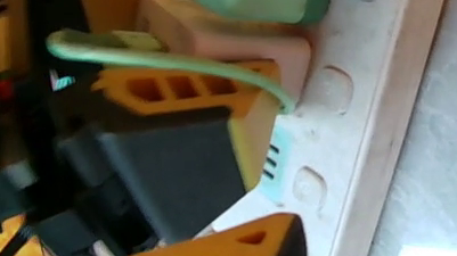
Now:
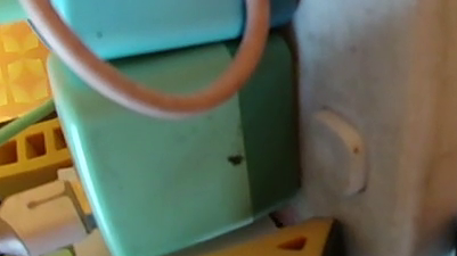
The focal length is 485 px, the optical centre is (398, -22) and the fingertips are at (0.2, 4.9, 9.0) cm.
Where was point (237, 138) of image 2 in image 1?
out of view
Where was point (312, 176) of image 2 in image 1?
[338, 1]
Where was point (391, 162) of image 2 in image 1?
out of view
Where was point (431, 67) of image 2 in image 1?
out of view
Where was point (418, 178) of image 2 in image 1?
out of view
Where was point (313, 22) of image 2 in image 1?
out of view
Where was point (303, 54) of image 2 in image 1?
out of view
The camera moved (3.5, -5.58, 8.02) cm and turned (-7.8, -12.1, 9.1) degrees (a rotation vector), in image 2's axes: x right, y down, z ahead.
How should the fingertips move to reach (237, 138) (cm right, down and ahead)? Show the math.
In image 1: out of view, so can't triangulate
Depth ≈ 8.1 cm
Right of the camera ≈ -2.9 cm
Down from the camera ≈ 2.9 cm
Offset = (right, down, depth) - fingertips = (-2.9, 2.9, 8.1) - (0.2, 4.9, 9.0) = (-3.1, -2.0, -0.9) cm
Between the fingers? no
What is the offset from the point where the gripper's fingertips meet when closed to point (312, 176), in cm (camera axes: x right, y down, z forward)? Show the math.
In image 1: (338, 1)
Lens distortion: small
With the camera's turn undone = (338, 1) rotated by (7.8, 12.1, -9.1) degrees = (440, -64)
Parallax in y = -64 - 176 = -240 px
Pixels from centre = -64 - (-22) = -42 px
Depth = (focal length * move down - pixels from centre * move ahead) / parallax = (485 * (-5.58) - (-42) * 8.02) / (-240) = (-2706.3 - (-336.84)) / (-240) = -2369.46 / (-240) = 9.9 cm
Right of the camera ≈ -1.9 cm
Down from the camera ≈ 4.4 cm
Offset = (right, down, depth) - fingertips = (-1.9, 4.4, 9.9) - (0.2, 4.9, 9.0) = (-2.1, -0.5, 0.9) cm
Between the fingers? maybe
